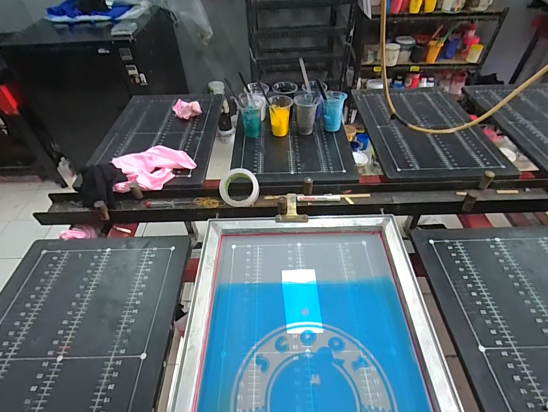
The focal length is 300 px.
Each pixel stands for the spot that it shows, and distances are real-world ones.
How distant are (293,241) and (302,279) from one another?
0.11 metres

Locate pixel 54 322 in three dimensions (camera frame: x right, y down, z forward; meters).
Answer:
(-0.459, 0.244, 0.637)

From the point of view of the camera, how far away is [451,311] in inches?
24.77

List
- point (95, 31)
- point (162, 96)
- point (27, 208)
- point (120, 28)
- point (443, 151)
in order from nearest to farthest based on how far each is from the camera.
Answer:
1. point (443, 151)
2. point (162, 96)
3. point (120, 28)
4. point (95, 31)
5. point (27, 208)

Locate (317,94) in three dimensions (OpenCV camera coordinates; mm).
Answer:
(153, -394, 1078)

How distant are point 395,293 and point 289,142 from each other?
0.64 meters

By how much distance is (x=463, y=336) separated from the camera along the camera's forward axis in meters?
0.59

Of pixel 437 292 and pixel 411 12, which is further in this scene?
pixel 411 12

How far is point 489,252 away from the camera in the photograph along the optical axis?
0.73m

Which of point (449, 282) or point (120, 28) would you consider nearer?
point (449, 282)

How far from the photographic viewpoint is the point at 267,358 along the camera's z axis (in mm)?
572

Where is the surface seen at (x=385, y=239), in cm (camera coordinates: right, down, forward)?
(26.8, 7.9, 73.3)

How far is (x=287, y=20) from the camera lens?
8.087ft

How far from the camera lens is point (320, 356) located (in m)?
0.57

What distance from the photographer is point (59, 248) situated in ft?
2.56

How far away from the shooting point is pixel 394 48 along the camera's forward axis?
7.078 ft

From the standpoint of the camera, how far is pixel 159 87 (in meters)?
2.09

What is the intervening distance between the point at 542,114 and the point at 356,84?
4.995ft

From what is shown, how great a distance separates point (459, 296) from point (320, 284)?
29.6 centimetres

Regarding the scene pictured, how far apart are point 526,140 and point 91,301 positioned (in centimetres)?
141.2

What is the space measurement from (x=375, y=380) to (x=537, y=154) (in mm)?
960

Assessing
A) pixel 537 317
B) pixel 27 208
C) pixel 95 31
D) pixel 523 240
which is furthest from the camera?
pixel 27 208

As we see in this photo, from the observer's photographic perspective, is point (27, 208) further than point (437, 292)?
Yes
